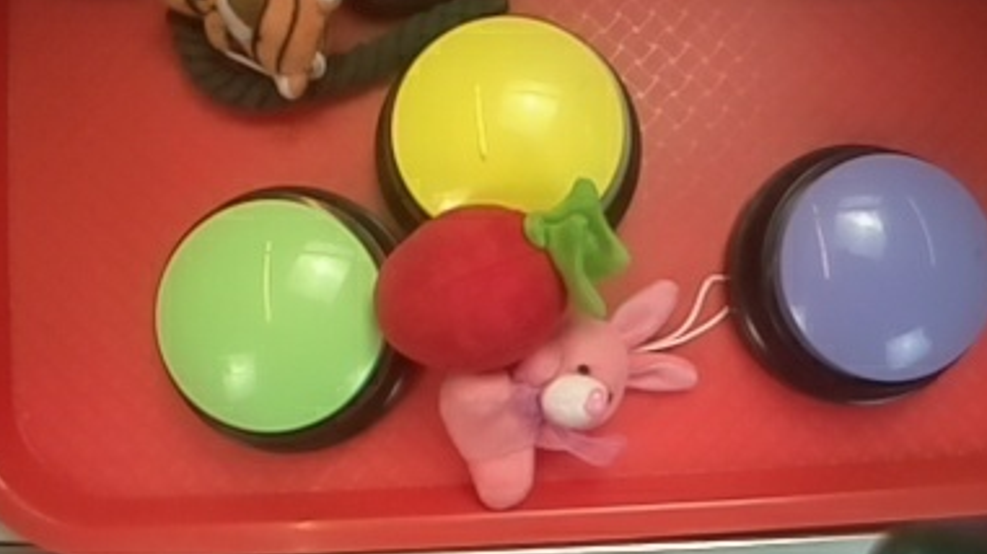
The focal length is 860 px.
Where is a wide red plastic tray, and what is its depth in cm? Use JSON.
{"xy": [949, 451], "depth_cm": 29.6}
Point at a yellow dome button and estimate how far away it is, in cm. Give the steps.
Position in the image: (511, 112)
Endpoints: (380, 124), (634, 114)
Span in the image = sqrt((634 - 380)^2 + (124 - 114)^2) = 254 px
True span: about 7.7 cm
Distance = focal length * true span / span in the image = 860 * 7.7 / 254 = 26.1 cm
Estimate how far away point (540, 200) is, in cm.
25.6
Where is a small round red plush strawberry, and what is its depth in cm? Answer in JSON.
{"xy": [459, 291], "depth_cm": 22.9}
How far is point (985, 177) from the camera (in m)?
0.302
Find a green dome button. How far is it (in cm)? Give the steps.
Position in the image: (270, 314)
Endpoints: (260, 192), (294, 449)
Span in the image = sqrt((294 - 260)^2 + (449 - 192)^2) = 259 px
True span: about 7.9 cm
Distance = focal length * true span / span in the image = 860 * 7.9 / 259 = 26.2 cm
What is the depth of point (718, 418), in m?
0.292
